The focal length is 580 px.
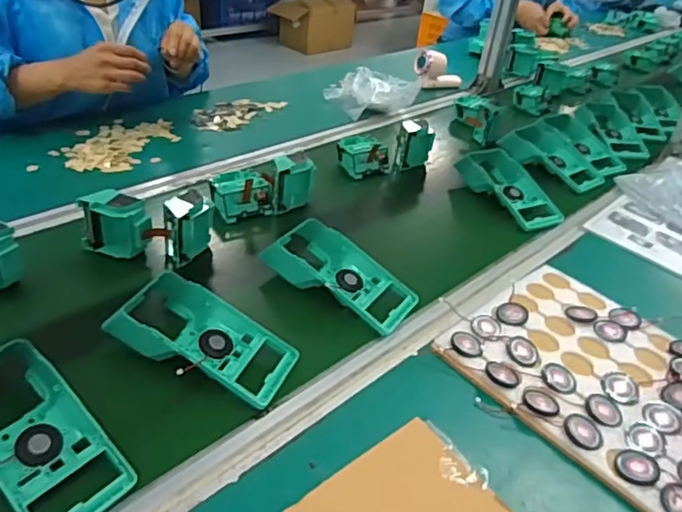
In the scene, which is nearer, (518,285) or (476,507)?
(476,507)

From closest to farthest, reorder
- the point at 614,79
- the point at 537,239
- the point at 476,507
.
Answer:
the point at 476,507
the point at 537,239
the point at 614,79

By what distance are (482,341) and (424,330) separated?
0.064 metres

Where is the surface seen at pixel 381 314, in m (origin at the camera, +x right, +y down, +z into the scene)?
(0.046, 0.067, 0.682)

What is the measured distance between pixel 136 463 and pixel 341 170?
0.635 meters

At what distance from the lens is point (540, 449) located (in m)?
0.560

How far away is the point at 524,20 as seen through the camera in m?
2.044

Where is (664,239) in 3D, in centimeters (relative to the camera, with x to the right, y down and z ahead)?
(51.4, -2.9, 93.9)

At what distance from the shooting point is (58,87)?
92.1cm

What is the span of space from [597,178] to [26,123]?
1046 mm

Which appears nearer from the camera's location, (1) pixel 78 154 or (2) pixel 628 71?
(1) pixel 78 154

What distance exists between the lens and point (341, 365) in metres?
0.623

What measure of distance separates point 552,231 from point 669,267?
0.565 ft

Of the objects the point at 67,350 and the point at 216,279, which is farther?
the point at 216,279

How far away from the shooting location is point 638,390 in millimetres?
623

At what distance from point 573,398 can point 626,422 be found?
0.050 m

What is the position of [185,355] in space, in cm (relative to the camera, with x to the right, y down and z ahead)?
(-15.1, 9.5, 56.1)

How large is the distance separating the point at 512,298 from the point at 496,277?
4.8cm

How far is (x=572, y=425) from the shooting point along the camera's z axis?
1.880 ft

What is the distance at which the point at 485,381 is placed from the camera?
604 mm

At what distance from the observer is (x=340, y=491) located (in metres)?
0.491

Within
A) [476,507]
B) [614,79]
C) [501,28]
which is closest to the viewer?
[476,507]

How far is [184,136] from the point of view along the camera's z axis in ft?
3.469
